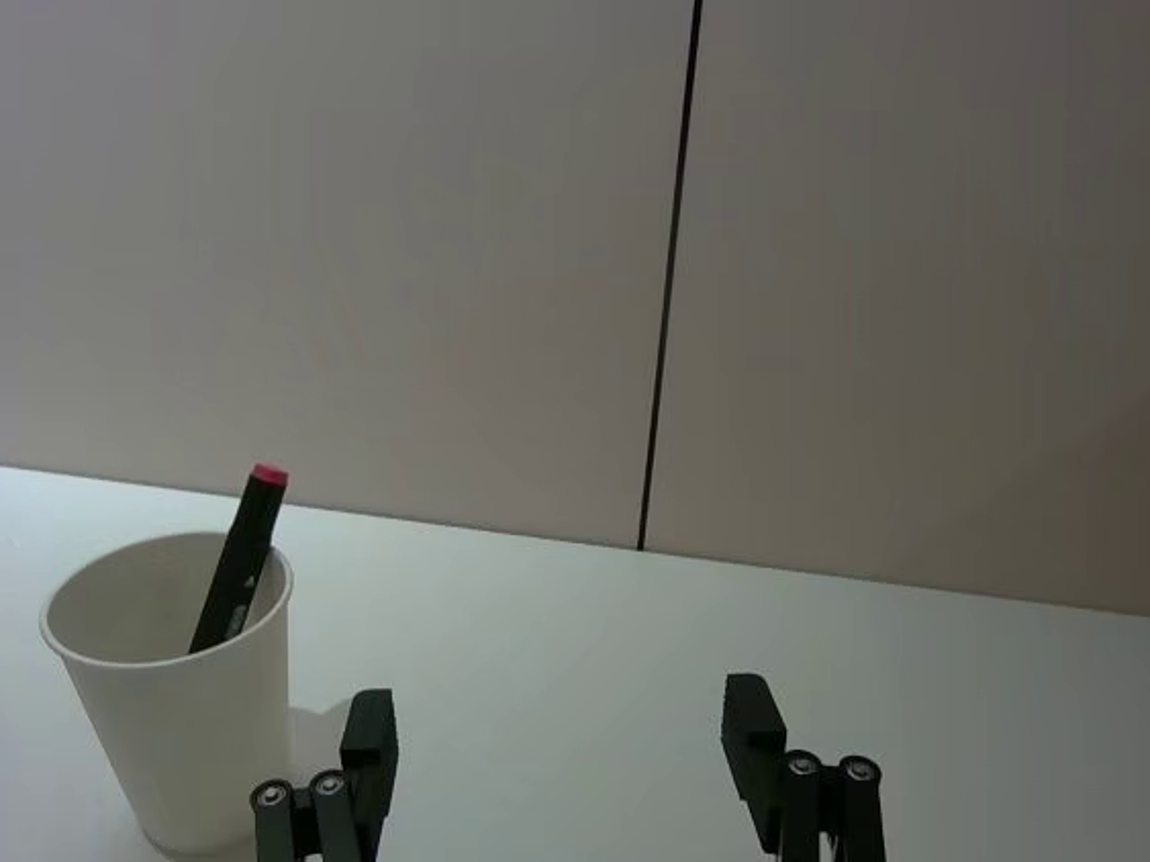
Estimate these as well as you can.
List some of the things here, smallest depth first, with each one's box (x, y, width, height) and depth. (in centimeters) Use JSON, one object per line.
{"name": "white paper cup", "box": [41, 533, 251, 321], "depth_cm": 29.8}
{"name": "black marker pen", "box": [190, 464, 98, 190], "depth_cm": 32.8}

